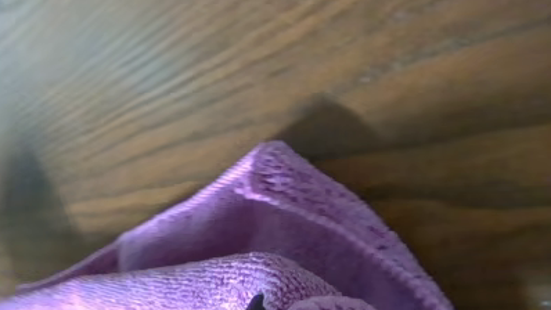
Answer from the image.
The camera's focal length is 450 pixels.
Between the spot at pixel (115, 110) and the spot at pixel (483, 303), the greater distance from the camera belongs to the spot at pixel (115, 110).
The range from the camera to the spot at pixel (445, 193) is 126 millimeters.
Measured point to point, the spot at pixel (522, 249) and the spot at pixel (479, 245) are 10 millimeters apart.
